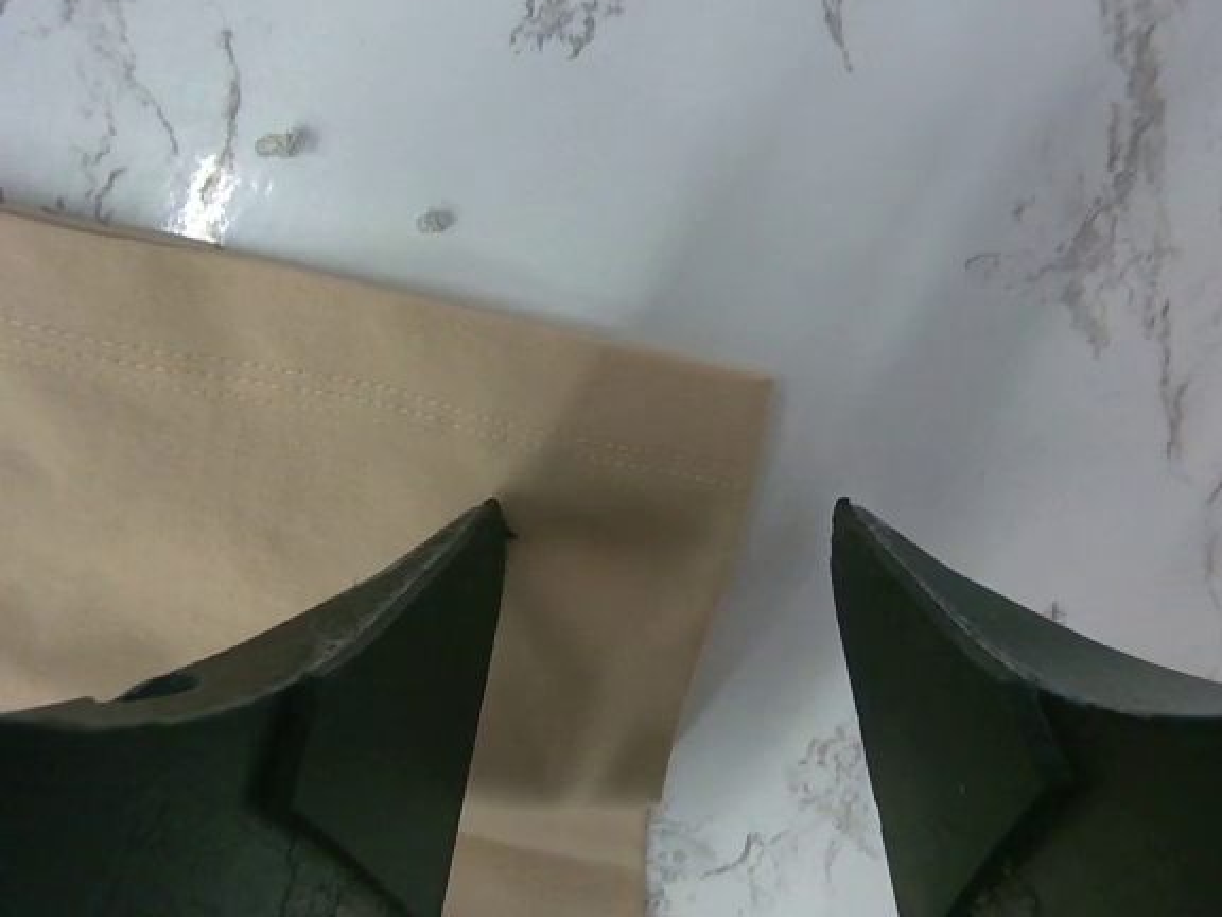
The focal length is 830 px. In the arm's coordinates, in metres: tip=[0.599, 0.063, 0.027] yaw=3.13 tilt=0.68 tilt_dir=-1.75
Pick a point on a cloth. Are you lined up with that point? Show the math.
Cloth: at (234, 429)
Going straight down, the gripper lands at: (659, 512)
Gap right in the image ~ -0.075 m
Gap up in the image ~ 0.018 m
Image right, in the arm's axes = (cos(yaw), sin(yaw)) = (cos(3.13), sin(3.13)) = (-1.000, 0.012)
Image up, in the arm's axes = (-sin(yaw), cos(yaw)) = (-0.012, -1.000)
Move = gap right * image right + gap up * image up = -0.075 * (-1.000, 0.012) + 0.018 * (-0.012, -1.000) = (0.075, -0.019) m
New position = tip + move = (0.599, 0.063) + (0.075, -0.019) = (0.674, 0.044) m
Distance to move = sqrt(0.075**2 + (-0.019)**2) = 0.077 m
Lined up (within 0.02 m)? 0.077 >= 0.02, so no
